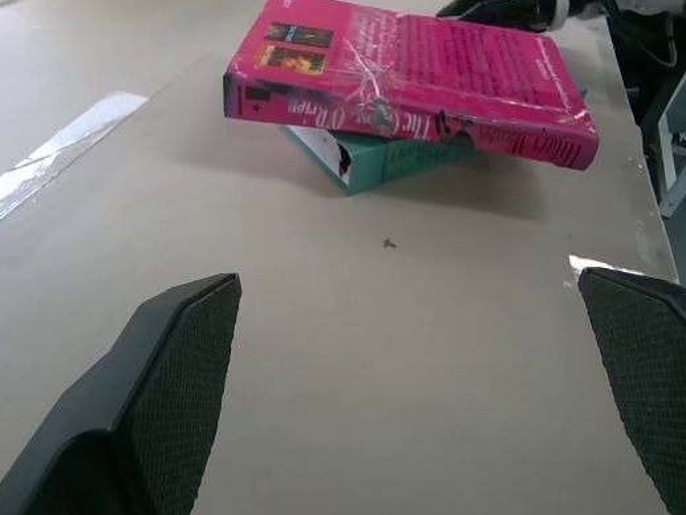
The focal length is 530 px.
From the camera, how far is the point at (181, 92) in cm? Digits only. 39.7
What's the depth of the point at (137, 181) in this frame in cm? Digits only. 31.8
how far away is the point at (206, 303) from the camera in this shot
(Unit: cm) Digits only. 8.6
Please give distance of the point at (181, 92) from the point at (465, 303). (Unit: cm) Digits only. 26.9
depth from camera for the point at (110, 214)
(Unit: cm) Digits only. 29.6
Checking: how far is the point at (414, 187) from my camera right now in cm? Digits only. 34.3
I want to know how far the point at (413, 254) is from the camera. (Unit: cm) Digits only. 29.8
